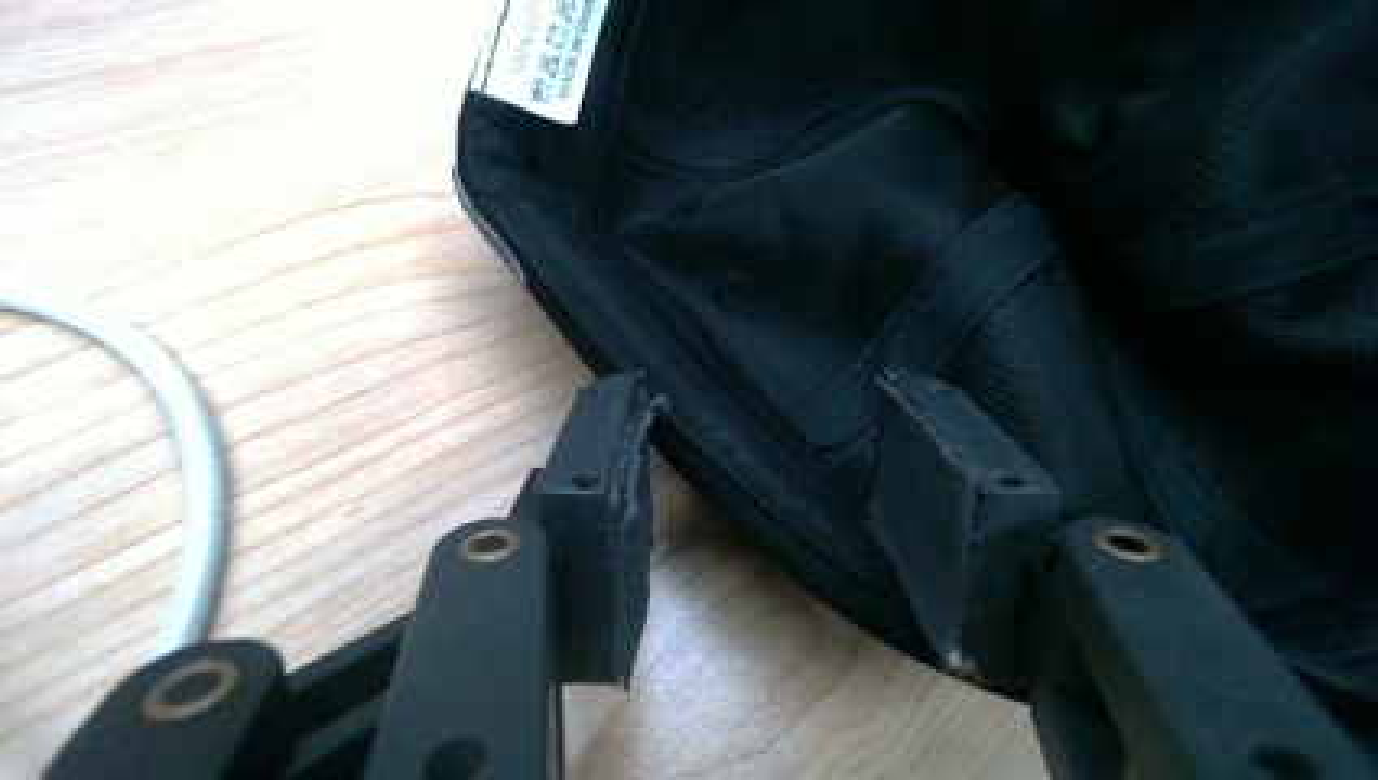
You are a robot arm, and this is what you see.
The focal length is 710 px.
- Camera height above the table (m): 0.117
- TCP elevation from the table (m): 0.020
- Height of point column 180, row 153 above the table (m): 0.000
